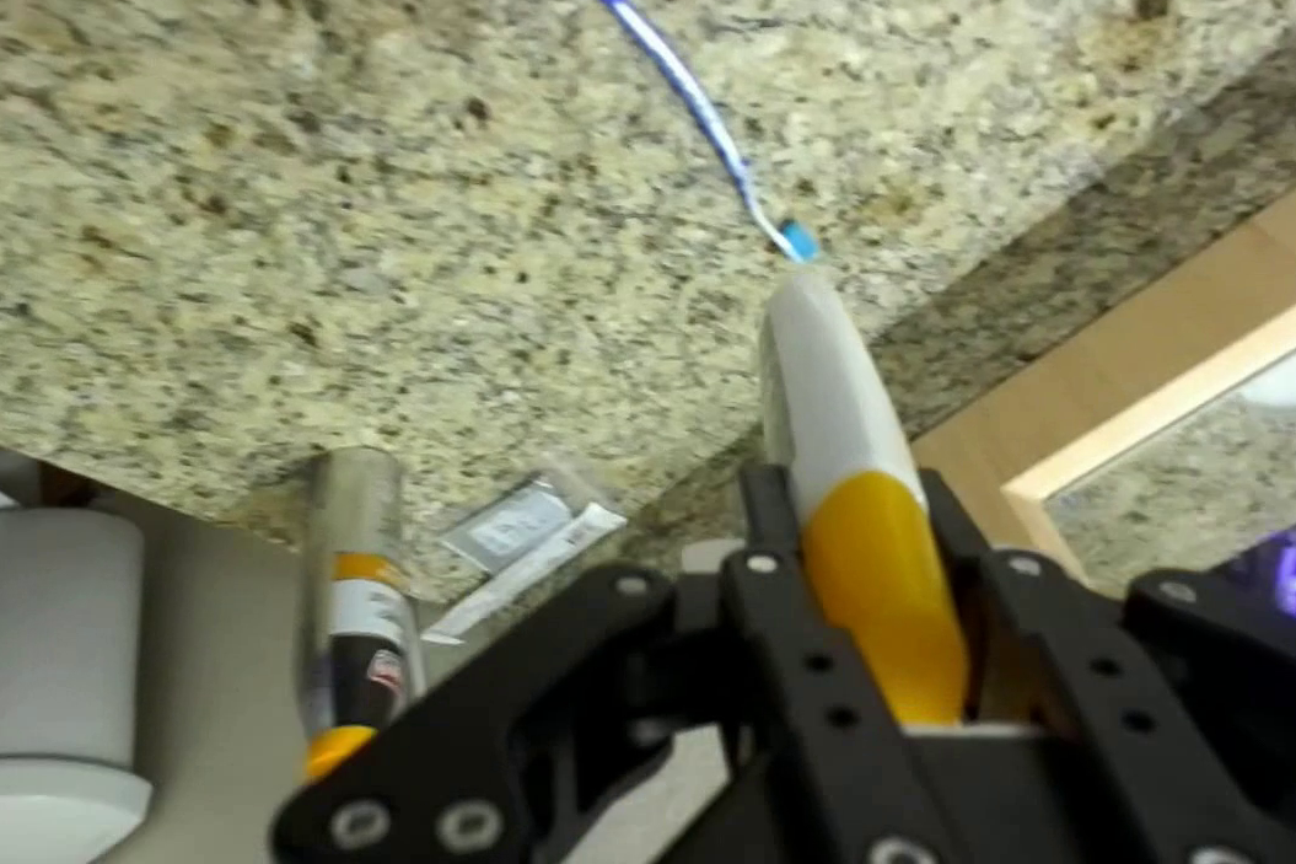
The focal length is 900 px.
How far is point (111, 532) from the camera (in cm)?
117.2
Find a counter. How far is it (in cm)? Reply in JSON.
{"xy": [268, 262], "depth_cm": 43.0}
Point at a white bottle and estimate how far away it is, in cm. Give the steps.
Pixel: (827, 385)
Edges: (798, 523), (920, 480)
Size in pixels = √((920 - 798)² + (523 - 480)²) = 129 px
Real size ≈ 2.2 cm
Distance from the camera = focal length × real size / size in pixels = 900 × 2.2 / 129 = 15.3 cm
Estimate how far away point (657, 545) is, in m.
0.61
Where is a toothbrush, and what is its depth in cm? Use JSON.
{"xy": [698, 106], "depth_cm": 41.4}
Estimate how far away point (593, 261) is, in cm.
47.0
